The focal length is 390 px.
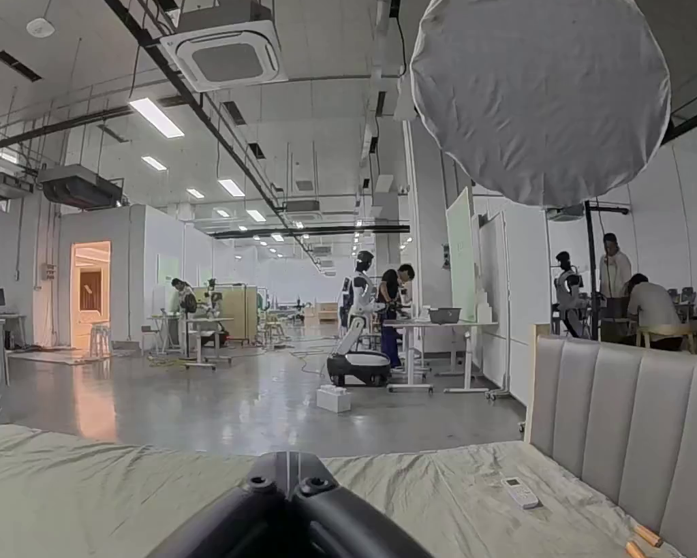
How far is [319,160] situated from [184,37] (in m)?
6.024

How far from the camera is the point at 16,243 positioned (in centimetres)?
592.1

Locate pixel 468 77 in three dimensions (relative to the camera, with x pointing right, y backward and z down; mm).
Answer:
(395, -1091, -629)

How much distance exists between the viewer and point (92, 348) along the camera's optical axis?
5625 millimetres

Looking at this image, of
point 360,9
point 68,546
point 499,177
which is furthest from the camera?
point 360,9

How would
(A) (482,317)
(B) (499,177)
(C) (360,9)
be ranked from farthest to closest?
(C) (360,9), (A) (482,317), (B) (499,177)

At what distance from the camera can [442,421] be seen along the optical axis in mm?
2891

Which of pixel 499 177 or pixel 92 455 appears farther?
pixel 499 177

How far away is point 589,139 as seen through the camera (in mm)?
1013

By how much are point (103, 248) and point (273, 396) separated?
17.904 feet

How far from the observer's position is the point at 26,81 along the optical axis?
4829 mm

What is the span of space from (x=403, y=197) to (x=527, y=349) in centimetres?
548.9

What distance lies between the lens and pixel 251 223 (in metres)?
8.233

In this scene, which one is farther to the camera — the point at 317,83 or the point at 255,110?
the point at 255,110

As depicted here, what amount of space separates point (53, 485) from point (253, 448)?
69.74 inches

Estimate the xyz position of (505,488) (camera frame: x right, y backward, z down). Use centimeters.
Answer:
(40.9, -83.0, 51.0)

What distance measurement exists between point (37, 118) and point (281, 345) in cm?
701.6

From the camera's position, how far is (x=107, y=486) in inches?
30.03

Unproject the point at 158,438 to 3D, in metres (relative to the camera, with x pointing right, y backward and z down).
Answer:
(-1.350, -2.407, 1.165)

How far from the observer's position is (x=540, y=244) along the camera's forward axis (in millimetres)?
2696

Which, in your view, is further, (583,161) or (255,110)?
(255,110)

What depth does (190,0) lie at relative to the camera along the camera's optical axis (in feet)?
14.029

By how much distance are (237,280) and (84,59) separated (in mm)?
5279
